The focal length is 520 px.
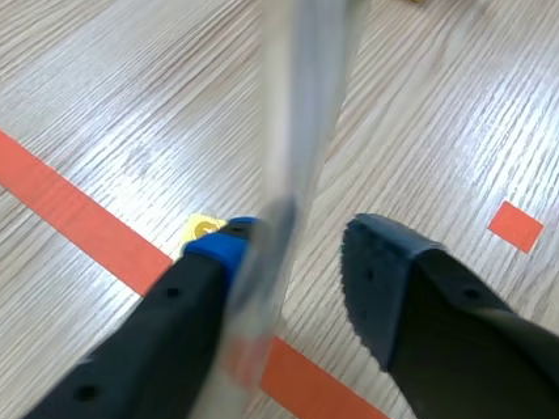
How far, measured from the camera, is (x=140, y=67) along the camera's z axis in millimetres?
275

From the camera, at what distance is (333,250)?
227 millimetres

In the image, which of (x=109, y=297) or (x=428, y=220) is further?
(x=428, y=220)

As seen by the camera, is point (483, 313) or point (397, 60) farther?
point (397, 60)

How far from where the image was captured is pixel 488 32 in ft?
0.990

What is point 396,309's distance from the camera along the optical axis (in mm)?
110

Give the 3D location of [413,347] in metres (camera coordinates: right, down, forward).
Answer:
(0.027, 0.028, 0.105)

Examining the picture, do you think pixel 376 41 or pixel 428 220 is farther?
pixel 376 41

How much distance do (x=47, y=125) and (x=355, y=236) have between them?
18.8cm

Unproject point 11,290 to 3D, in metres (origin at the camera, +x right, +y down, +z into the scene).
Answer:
(-0.112, 0.034, 0.210)

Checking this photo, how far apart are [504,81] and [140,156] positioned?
7.78 inches

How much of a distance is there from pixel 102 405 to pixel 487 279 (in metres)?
0.194

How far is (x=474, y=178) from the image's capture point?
9.84 inches

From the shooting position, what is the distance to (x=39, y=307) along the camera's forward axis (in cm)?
20.7

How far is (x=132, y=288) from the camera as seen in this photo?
0.698 ft

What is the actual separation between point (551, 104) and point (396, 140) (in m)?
0.091

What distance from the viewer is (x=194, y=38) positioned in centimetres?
28.7
